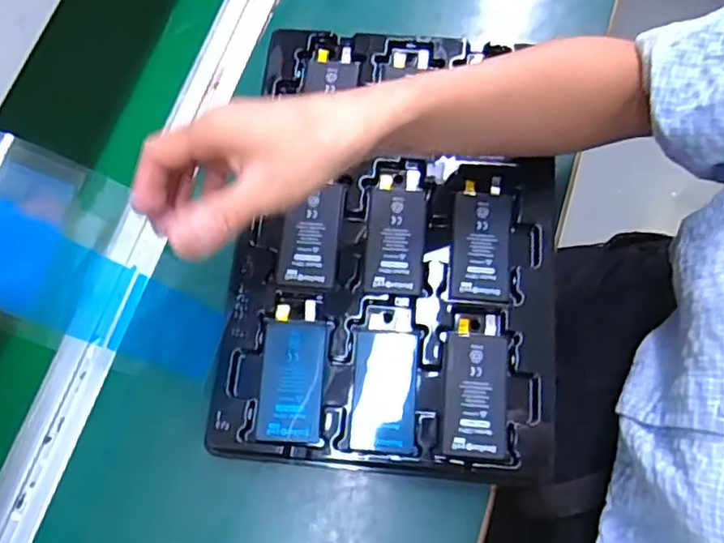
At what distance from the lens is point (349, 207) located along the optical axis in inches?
18.49

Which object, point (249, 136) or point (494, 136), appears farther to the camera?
point (494, 136)

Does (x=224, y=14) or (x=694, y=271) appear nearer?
(x=694, y=271)

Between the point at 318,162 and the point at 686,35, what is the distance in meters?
0.231

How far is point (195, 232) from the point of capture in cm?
30.4

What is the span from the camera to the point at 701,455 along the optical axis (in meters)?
0.310

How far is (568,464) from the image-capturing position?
19.55 inches

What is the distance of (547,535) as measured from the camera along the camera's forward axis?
1.747ft

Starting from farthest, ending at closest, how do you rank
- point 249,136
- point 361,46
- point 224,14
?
1. point 224,14
2. point 361,46
3. point 249,136

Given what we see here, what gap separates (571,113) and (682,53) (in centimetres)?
6.8

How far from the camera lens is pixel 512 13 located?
576 mm

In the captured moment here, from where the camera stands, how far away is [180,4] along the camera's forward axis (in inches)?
37.42

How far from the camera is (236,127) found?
32.5cm

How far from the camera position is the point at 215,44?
1.862 ft

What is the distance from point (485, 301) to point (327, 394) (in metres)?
0.128

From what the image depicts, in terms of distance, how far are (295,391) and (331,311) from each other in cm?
6.1

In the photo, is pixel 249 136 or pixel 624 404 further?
pixel 624 404

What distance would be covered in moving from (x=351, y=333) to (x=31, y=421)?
0.254 metres

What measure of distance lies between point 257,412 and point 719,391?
10.88 inches

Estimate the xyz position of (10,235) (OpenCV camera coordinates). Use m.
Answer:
(-0.160, -0.016, 0.288)

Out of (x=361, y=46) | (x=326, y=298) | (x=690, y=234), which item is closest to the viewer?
(x=690, y=234)

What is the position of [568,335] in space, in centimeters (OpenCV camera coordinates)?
(18.1, 5.6, 55.4)

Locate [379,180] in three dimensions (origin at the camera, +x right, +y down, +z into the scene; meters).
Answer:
(0.013, -0.069, 0.481)
